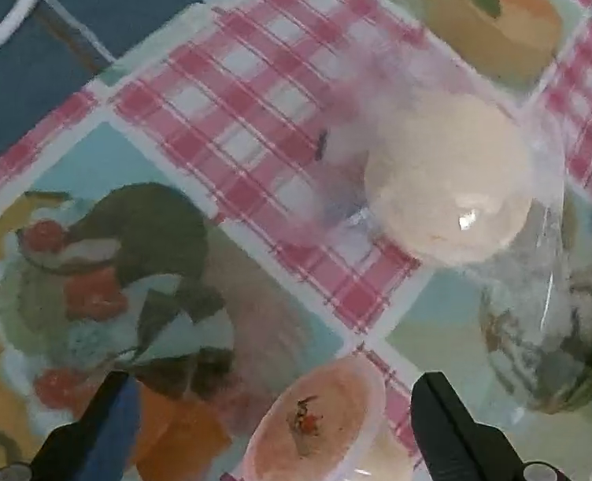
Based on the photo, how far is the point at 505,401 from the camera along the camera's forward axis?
15.8 cm

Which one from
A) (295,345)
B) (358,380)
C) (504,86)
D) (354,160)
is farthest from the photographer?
(504,86)

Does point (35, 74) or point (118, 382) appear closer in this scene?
point (118, 382)

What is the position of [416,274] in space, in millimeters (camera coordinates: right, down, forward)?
(42, 12, 165)

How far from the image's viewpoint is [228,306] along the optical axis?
148 millimetres

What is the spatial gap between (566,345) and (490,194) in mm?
86

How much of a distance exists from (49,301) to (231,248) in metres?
0.061

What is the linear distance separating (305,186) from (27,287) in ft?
0.325

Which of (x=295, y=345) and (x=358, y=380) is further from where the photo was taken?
(x=295, y=345)

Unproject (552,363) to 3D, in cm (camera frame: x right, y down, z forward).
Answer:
(10.1, 4.7, 16.6)

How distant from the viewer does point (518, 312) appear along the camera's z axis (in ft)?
0.555

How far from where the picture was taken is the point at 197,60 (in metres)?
0.173

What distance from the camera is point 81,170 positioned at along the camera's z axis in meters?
0.151

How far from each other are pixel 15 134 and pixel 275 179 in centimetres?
9.6

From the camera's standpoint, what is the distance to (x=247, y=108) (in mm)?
171

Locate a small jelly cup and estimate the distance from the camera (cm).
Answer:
(321, 442), 11.0 cm

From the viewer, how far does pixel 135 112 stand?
0.530 ft

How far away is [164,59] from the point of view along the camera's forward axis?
0.171 m
